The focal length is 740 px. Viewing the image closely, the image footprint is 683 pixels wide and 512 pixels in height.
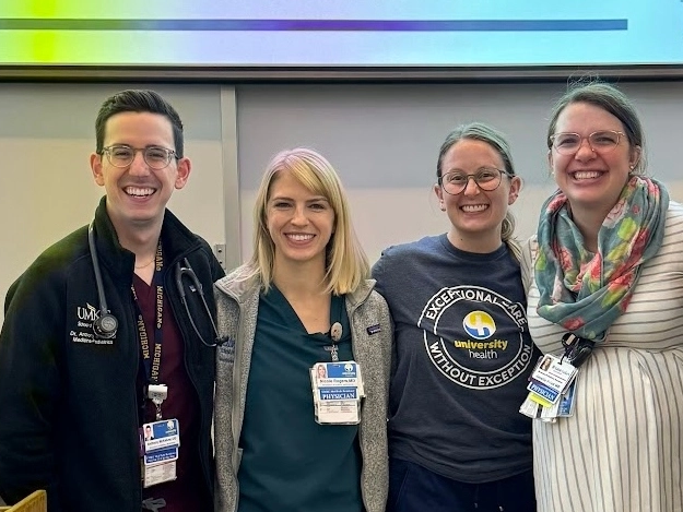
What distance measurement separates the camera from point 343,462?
1736 millimetres

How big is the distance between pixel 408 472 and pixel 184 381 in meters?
0.56

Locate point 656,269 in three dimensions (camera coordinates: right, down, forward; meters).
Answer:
(0.71, 0.03, 1.58)

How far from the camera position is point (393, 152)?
2509 mm

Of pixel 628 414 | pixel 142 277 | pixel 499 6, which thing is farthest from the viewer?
pixel 499 6

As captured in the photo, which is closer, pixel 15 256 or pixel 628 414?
pixel 628 414

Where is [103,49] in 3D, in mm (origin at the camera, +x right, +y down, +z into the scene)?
(-757, -669, 2524)

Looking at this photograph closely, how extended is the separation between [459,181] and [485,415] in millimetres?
585

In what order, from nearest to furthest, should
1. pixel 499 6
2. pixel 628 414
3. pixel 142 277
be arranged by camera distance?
pixel 628 414, pixel 142 277, pixel 499 6

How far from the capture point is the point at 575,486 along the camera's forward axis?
1571 mm

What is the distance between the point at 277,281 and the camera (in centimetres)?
187

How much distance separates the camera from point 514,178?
1924 mm

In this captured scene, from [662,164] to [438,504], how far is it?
4.73ft

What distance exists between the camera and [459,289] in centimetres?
183

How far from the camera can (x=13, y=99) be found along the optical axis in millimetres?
2608

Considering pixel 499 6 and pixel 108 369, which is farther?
pixel 499 6

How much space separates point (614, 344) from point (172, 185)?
1096 mm

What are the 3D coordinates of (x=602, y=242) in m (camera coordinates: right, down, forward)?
(0.60, -0.03, 1.63)

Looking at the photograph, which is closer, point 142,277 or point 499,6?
point 142,277

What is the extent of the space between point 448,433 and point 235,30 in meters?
1.51

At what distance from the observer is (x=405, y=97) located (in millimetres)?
2484

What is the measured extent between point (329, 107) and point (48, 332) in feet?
4.00

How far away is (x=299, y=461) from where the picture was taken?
1715 millimetres
